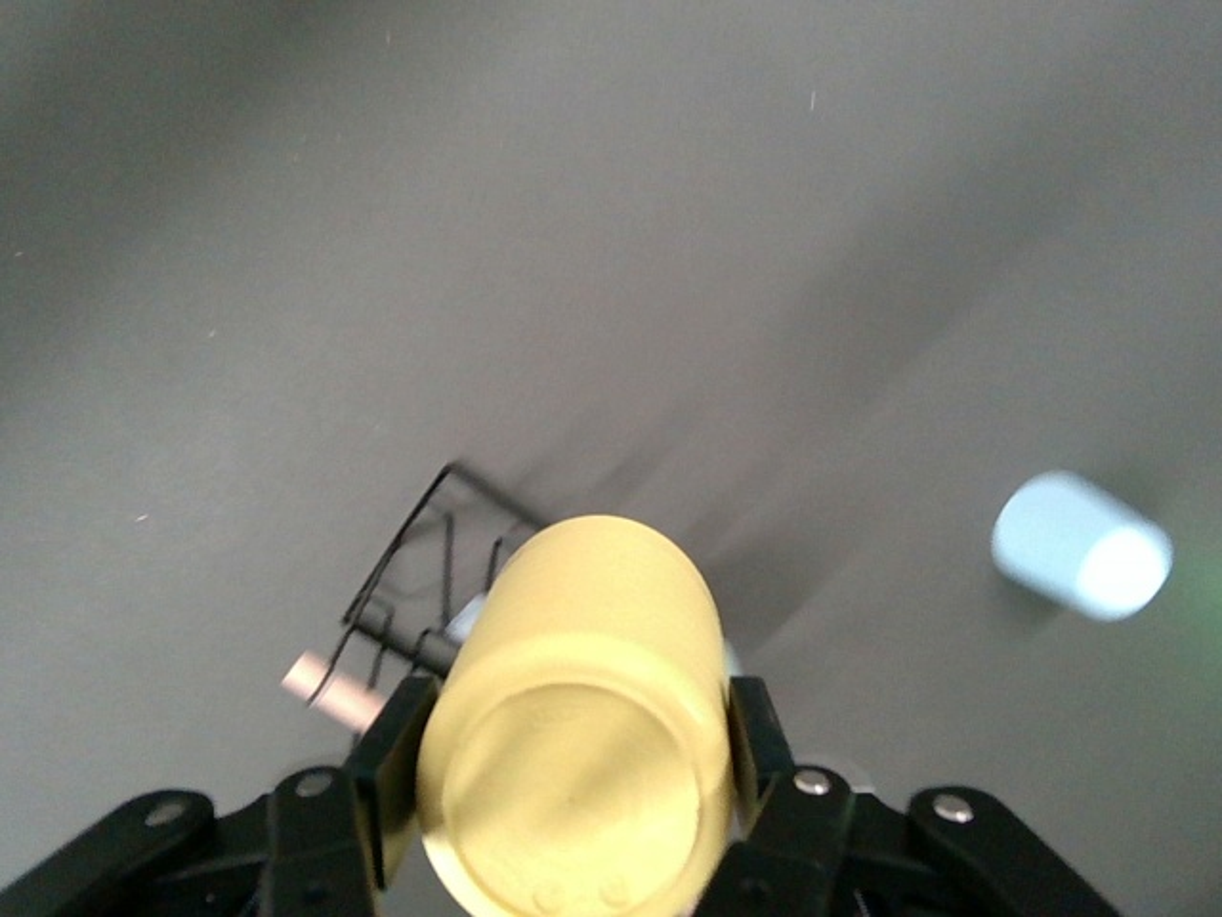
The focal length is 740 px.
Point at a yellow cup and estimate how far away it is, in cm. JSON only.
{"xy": [573, 719], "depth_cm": 12.9}
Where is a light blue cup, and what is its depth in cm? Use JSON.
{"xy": [1083, 547], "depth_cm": 45.5}
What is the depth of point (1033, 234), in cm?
47.8
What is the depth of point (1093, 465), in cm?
52.4
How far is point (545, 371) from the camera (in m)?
0.472
